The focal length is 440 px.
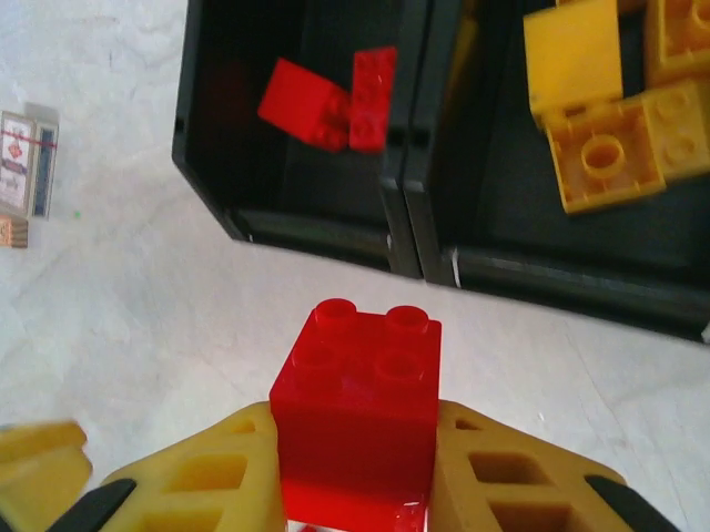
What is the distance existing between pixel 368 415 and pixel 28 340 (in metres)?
0.487

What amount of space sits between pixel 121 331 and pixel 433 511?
35.8 cm

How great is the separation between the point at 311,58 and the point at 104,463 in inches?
14.84

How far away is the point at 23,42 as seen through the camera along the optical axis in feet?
1.353

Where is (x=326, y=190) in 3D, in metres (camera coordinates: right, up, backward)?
(-0.014, 0.046, -0.260)

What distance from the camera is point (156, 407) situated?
1.130 ft

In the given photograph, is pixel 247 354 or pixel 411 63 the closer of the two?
pixel 411 63

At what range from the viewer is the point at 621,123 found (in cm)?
15.4

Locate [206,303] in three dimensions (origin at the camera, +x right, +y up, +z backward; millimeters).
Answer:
(-103, -26, -313)

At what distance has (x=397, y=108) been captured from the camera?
0.156 metres

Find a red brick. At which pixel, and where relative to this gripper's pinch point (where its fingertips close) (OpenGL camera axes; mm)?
(357, 388), offset (0, 13, 12)

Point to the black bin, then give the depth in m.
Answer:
[311, 235], 0.223 m

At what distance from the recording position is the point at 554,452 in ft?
0.224

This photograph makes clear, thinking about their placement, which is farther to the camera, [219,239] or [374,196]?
[219,239]

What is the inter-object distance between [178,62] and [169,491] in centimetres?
32.9

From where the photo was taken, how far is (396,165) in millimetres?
155

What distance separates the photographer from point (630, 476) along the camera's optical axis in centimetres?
19.3

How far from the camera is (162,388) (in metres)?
0.340

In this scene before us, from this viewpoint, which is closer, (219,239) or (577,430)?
(577,430)
